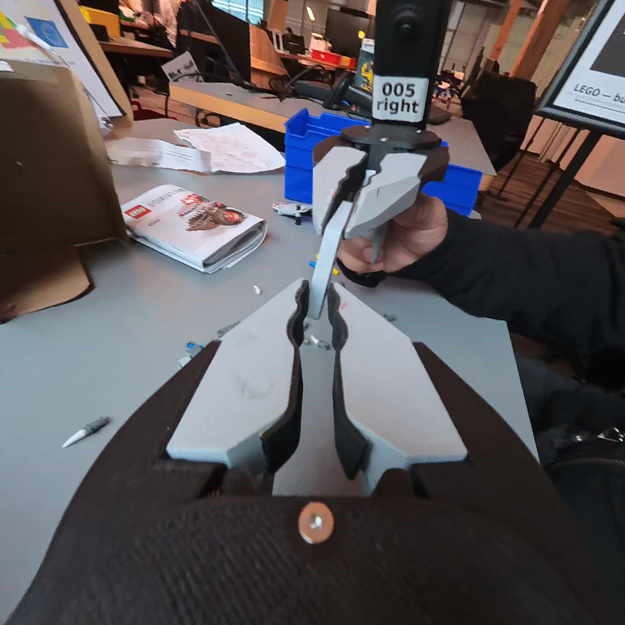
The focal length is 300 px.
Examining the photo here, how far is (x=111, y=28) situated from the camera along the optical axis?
1760 mm

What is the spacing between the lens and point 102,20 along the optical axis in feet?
5.611

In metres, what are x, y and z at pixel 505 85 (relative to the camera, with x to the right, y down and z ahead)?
(1.666, -1.950, 2.550)

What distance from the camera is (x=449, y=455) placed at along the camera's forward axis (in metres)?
0.063

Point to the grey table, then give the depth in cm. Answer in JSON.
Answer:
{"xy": [135, 342], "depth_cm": 22.1}

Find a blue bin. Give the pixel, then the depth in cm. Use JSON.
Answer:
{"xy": [302, 155], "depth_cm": 42.7}

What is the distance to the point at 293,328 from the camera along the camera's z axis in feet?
0.336

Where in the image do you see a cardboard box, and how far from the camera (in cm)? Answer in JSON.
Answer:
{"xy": [30, 186], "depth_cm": 24.8}

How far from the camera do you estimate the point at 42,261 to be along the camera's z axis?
0.263 meters

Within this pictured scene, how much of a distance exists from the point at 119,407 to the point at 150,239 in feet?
0.591

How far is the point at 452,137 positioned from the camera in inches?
35.31

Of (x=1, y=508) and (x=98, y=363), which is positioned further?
(x=98, y=363)

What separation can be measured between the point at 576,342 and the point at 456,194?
0.243 m

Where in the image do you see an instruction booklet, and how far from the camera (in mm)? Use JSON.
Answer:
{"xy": [201, 225], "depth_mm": 318}

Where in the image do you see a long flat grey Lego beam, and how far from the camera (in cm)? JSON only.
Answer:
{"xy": [325, 249], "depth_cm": 13.6}

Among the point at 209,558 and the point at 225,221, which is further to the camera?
the point at 225,221

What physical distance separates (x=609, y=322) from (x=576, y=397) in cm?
8.8

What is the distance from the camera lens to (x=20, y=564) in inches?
5.00

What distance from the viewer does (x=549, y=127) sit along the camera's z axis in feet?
14.158

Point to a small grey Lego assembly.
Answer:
[193, 348]

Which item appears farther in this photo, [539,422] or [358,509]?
[539,422]

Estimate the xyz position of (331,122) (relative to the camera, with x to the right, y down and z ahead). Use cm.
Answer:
(3.7, -36.0, 57.0)

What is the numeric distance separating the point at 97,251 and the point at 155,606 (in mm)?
327
